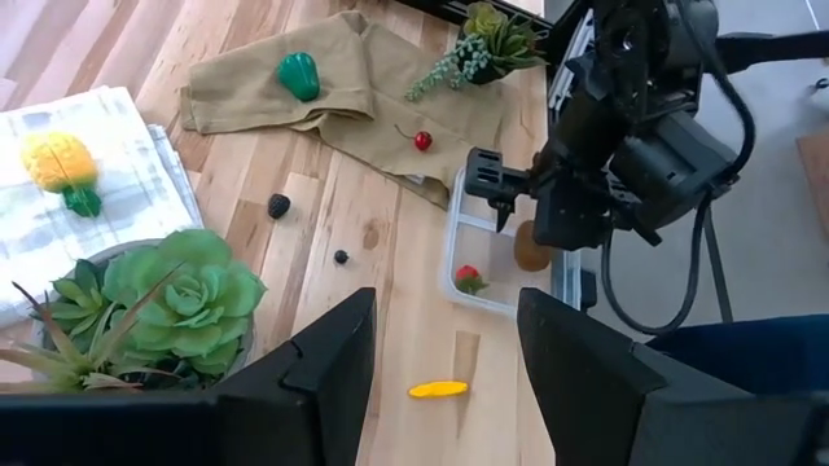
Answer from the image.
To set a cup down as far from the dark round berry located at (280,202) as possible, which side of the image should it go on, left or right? Right.
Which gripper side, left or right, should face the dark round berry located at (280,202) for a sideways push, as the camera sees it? Left.
